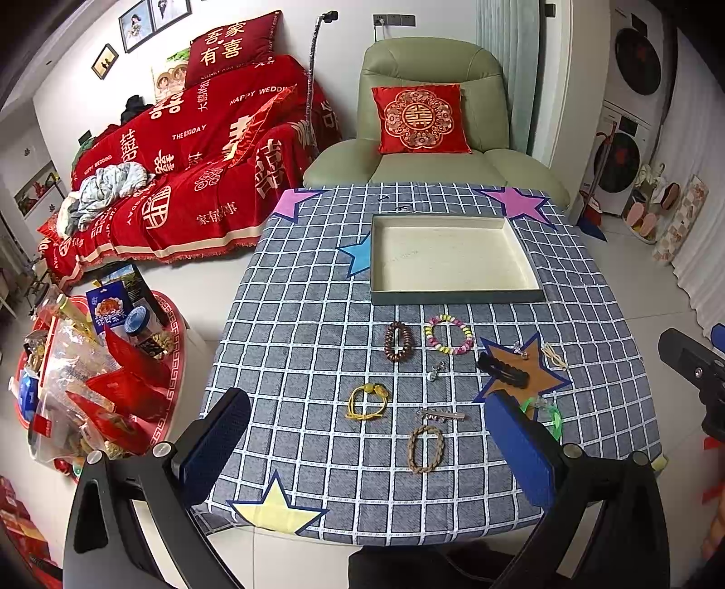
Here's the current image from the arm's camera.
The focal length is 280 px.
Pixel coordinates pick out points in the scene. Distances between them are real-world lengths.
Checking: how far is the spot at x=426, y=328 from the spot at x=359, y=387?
5 in

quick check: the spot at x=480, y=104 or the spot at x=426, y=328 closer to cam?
the spot at x=426, y=328

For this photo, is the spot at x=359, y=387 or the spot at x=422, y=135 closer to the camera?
the spot at x=359, y=387

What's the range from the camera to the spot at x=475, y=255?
20 in

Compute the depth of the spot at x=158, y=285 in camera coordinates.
54 in

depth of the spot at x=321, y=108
52 in

